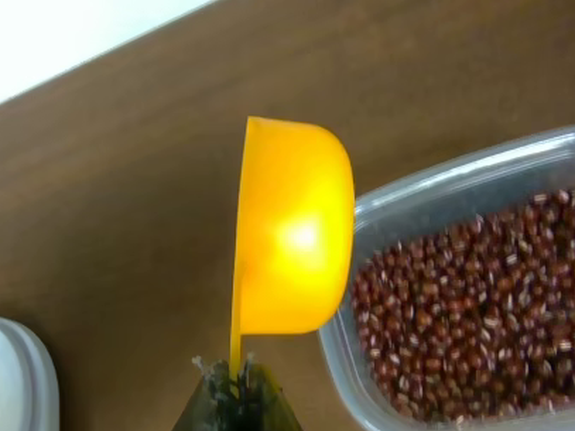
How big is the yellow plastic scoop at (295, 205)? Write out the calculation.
Physical span ≈ 5.4 cm
Edges: (288, 333), (300, 124)
Span in the image = √((300 - 288)² + (333 - 124)²) = 209 px
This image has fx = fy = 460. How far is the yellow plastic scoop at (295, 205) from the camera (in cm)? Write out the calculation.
Depth = focal length × physical span / span in the image = 460 × 5.4 / 209 = 11.9 cm
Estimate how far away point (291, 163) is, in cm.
11.4
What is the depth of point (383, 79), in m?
0.34
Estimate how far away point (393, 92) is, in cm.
32.7
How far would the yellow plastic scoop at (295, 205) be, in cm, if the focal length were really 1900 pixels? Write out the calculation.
Depth = focal length × physical span / span in the image = 1900 × 5.4 / 209 = 49.1 cm
